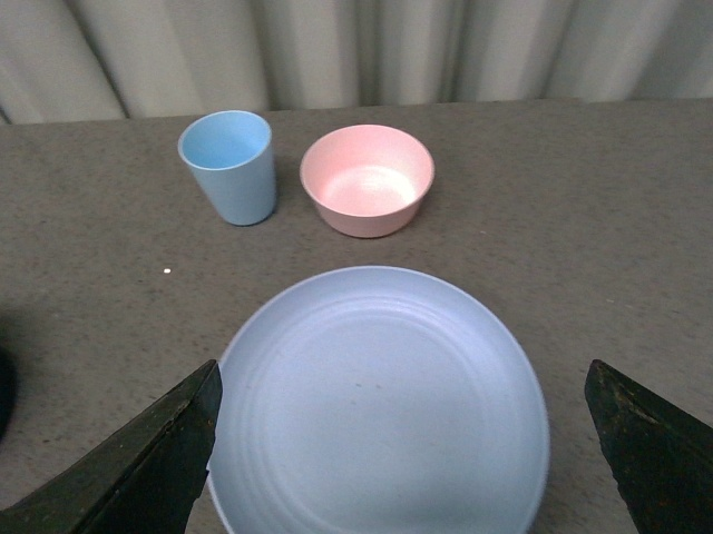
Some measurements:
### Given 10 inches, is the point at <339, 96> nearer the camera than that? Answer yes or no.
no

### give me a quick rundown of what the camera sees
A large pale blue plate sits on a dark grey-brown surface, with a light blue cup and a pink bowl behind it. Black gripper fingers come in from the lower left and right, and a pale curtain hangs along the back.

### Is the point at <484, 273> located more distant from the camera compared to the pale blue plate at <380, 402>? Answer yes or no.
yes

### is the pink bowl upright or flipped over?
It's upright, with its open side facing up.

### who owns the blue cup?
Can't tell from the photo who owns it.

